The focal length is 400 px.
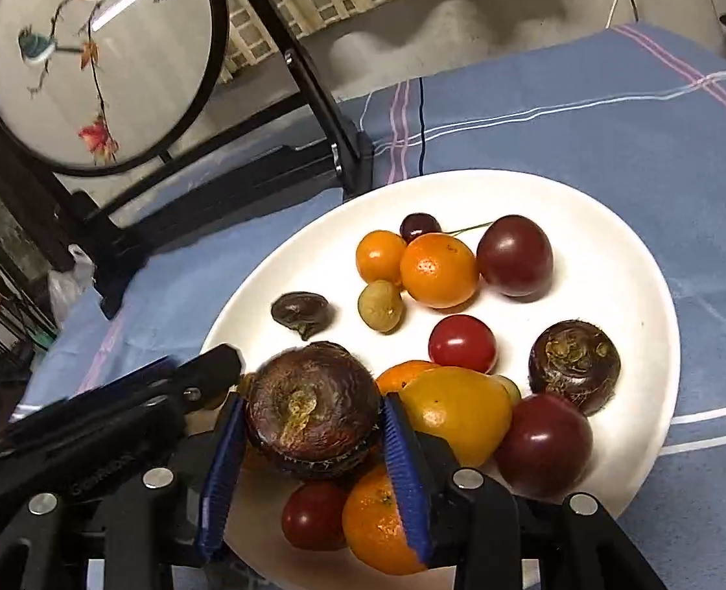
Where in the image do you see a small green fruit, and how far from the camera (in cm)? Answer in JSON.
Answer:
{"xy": [381, 305], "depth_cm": 21.3}

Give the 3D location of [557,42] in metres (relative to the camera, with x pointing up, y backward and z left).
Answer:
(0.615, -0.755, -0.500)

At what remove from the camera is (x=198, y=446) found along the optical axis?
0.286 ft

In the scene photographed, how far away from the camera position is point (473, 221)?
247 millimetres

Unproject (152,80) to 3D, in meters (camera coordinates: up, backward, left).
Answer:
(0.205, -0.297, 0.191)

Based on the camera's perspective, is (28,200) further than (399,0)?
Yes

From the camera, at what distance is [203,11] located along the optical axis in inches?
10.35

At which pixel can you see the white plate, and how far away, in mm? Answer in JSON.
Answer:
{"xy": [631, 283], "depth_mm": 160}

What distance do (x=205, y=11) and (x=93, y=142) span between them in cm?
18.1

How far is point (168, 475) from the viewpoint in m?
0.071

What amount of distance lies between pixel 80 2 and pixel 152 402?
1.252ft

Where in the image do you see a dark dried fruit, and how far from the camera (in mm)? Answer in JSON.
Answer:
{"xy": [301, 312], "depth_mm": 232}

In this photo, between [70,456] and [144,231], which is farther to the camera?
[144,231]

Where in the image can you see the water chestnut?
(313, 412)

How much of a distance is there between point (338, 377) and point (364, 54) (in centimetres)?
97.0

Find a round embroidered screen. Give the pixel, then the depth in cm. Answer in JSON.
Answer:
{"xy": [99, 36], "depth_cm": 25.3}

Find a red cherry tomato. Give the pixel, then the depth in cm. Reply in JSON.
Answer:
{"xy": [462, 342], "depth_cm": 16.9}

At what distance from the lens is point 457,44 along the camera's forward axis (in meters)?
0.816

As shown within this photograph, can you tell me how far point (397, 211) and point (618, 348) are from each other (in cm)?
17.0

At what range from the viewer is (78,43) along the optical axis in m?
0.251

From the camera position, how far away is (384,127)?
423mm

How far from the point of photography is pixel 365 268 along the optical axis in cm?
23.3

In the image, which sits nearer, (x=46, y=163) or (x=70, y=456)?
(x=70, y=456)
